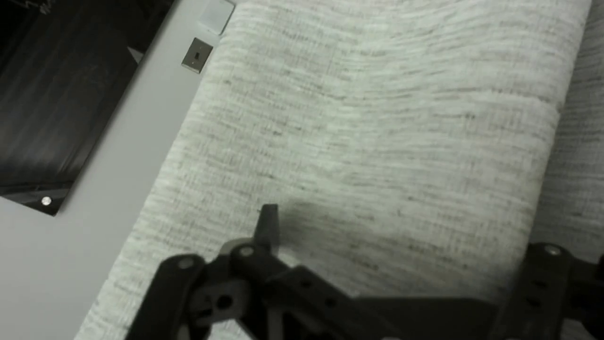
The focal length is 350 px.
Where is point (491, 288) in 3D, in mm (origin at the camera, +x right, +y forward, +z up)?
(62, 115, -39)

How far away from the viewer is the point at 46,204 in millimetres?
1103

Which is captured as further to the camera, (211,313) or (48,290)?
(48,290)

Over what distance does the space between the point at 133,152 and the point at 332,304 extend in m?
1.21

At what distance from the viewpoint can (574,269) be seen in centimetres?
11.0

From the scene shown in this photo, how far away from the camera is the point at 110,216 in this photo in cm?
112.7

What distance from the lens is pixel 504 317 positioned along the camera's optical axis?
0.251 feet

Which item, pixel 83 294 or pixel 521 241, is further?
pixel 83 294

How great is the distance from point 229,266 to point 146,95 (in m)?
1.21

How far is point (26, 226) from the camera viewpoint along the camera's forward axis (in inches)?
42.62

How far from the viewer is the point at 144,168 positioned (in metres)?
1.15

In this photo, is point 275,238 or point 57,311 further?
point 57,311

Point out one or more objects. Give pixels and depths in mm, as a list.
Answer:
- pale wall [104,203]: 1123 mm

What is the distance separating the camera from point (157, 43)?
1.21 meters

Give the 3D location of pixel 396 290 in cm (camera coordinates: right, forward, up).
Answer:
(3.4, 12.7, -4.4)

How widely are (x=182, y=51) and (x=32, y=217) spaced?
2.363ft

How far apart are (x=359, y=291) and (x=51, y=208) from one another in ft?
4.18

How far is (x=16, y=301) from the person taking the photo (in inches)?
42.46
